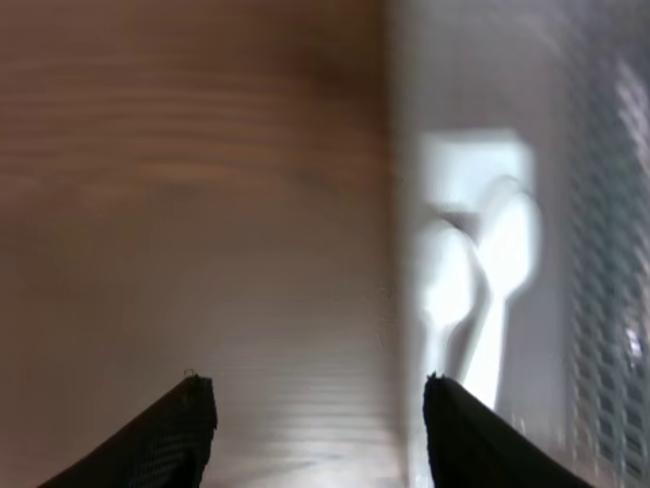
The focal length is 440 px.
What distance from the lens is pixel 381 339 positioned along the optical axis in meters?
0.289

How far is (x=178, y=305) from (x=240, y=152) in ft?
0.355

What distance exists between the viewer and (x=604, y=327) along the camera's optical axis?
0.858 feet

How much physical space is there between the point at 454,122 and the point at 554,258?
0.110 metres

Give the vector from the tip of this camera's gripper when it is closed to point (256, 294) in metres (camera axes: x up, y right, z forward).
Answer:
(0.001, -0.041, 0.192)

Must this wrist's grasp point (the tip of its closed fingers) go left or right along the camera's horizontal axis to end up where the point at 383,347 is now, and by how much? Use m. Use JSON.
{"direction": "right", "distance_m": 0.042}

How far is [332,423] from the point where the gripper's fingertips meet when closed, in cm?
21.0

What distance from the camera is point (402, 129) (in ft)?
0.950

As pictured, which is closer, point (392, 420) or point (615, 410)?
point (615, 410)

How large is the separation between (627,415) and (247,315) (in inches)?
8.88

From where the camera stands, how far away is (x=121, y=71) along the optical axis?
0.285 meters

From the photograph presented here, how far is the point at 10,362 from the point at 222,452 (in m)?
0.153

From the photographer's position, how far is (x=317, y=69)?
0.289m

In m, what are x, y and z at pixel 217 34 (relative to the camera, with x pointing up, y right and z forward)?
(0.138, -0.071, 0.287)

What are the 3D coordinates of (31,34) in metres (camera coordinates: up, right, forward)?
(0.139, -0.195, 0.284)

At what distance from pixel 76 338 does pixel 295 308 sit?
0.146m

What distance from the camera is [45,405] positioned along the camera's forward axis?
0.928ft

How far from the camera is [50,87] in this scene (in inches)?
11.18

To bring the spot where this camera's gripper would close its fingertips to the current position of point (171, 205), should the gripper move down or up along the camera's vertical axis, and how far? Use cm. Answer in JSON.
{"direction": "up", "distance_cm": 5.9}

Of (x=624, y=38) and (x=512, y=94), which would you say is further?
(x=512, y=94)

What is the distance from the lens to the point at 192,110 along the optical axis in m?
0.286

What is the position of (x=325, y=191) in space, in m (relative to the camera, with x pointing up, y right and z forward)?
(0.034, 0.000, 0.289)

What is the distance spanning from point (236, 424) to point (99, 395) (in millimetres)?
93

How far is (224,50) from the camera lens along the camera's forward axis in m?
0.287

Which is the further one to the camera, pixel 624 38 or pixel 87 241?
pixel 87 241
